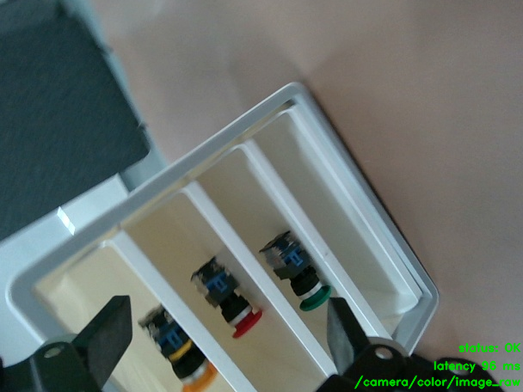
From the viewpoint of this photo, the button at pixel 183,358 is 11 in away.
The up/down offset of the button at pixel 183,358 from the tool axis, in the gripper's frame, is 4 in down.
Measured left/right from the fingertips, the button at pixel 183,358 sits 2 in left.
